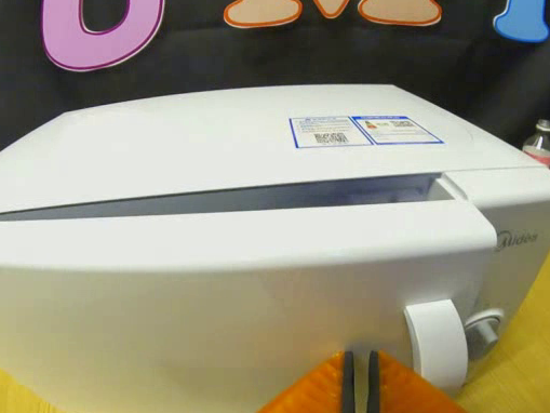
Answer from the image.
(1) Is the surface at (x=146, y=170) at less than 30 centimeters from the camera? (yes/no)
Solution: Yes
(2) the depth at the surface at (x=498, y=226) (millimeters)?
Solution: 129 millimeters
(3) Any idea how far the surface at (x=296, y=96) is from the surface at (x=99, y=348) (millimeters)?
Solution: 249 millimeters
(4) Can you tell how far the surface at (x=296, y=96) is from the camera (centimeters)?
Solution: 27.8 centimeters
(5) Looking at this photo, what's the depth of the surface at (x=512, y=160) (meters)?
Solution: 0.151 meters
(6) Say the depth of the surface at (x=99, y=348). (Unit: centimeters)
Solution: 13.7 centimeters
